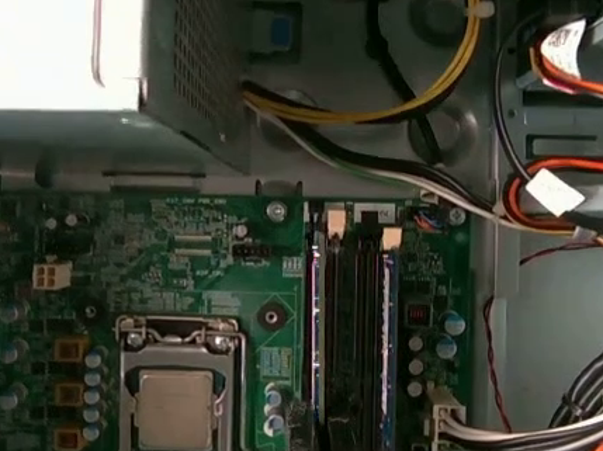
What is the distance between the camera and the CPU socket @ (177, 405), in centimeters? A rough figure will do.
22
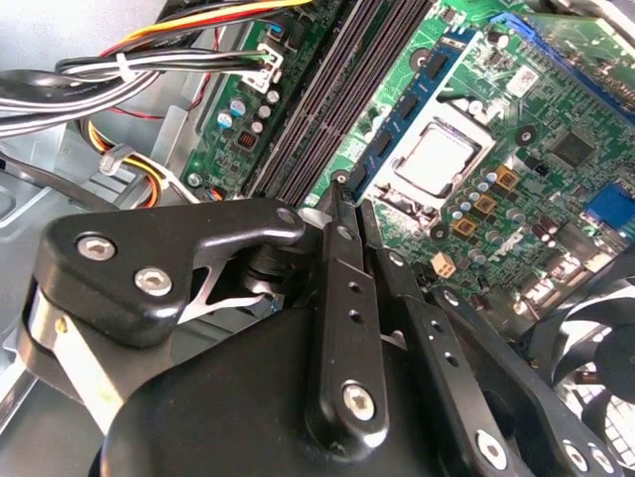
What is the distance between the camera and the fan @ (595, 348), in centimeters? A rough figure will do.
20
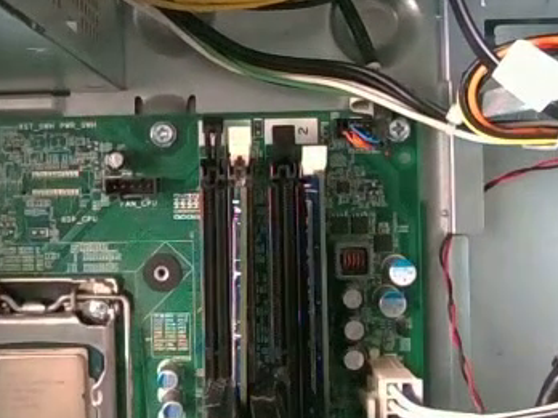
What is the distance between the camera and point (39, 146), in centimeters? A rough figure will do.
19
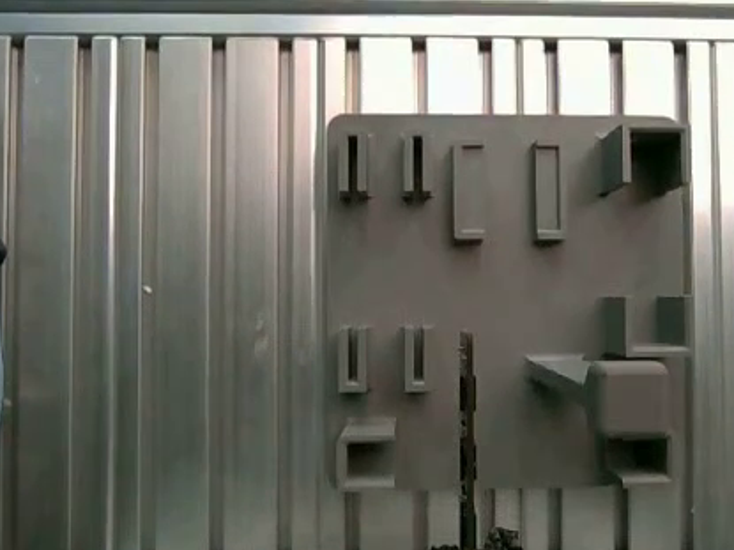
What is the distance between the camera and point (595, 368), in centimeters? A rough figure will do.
27
